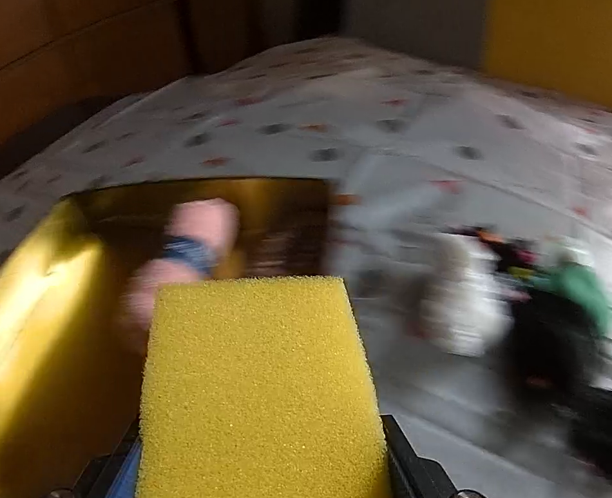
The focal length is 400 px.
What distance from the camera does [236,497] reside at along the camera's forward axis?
0.264ft

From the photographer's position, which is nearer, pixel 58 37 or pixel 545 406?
pixel 545 406

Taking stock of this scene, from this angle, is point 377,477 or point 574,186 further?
point 574,186

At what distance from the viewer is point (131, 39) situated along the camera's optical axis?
3.123ft

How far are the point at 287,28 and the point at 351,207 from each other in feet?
4.156

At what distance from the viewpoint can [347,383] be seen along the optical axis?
4.23 inches

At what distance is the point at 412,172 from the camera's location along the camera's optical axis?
0.404 metres

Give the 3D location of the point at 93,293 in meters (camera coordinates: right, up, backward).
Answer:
(-0.184, -0.034, -0.307)

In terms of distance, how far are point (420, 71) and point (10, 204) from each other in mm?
704

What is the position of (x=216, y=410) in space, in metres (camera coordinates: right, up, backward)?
(-0.024, -0.043, -0.098)

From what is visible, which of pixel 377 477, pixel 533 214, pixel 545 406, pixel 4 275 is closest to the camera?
pixel 377 477

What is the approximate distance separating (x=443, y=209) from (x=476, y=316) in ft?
0.521

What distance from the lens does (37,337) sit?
275 mm

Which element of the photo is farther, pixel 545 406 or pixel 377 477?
pixel 545 406

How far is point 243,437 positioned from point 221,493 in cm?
1.6

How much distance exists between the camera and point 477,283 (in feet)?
0.776

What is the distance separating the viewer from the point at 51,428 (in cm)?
21.3

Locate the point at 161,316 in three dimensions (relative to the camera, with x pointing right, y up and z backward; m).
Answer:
(-0.047, -0.021, -0.121)

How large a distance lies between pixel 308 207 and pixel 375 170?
0.399 feet

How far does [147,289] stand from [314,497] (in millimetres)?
188

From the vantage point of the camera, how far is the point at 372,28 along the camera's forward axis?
2.909 feet

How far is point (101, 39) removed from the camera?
0.873 meters

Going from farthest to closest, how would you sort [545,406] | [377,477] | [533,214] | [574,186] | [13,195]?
[13,195] > [574,186] > [533,214] > [545,406] > [377,477]
